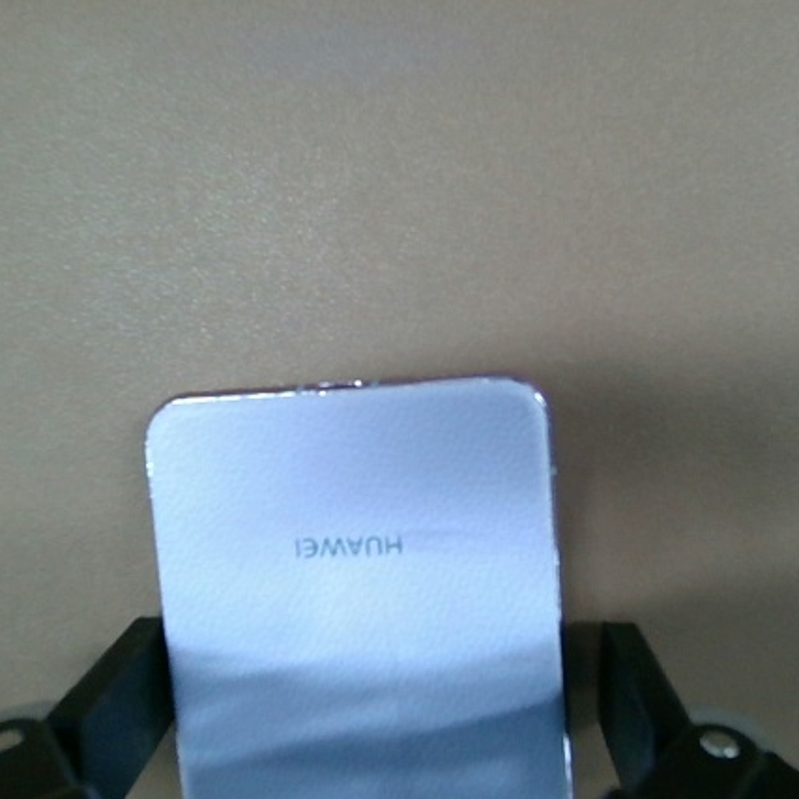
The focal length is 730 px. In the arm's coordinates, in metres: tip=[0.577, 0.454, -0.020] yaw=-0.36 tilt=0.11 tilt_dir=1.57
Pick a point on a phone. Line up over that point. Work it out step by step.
Phone: at (360, 601)
Where the gripper would land: (394, 640)
Gap right in the picture ≈ -0.003 m
Gap up in the picture ≈ 0.018 m
Picture right, in the arm's axes = (cos(yaw), sin(yaw)) = (cos(-0.36), sin(-0.36)) = (0.936, -0.352)
Picture up, in the arm's axes = (-sin(yaw), cos(yaw)) = (0.352, 0.936)
Move = gap right * picture right + gap up * picture up = -0.003 * (0.936, -0.352) + 0.018 * (0.352, 0.936) = (0.004, 0.018) m
Goal = tip + move = (0.577, 0.454) + (0.004, 0.018) = (0.581, 0.472) m
Length of the move = sqrt(0.004^2 + 0.018^2) = 0.018 m
Already lined up (within 0.02 m)? 0.018 < 0.02, so yes
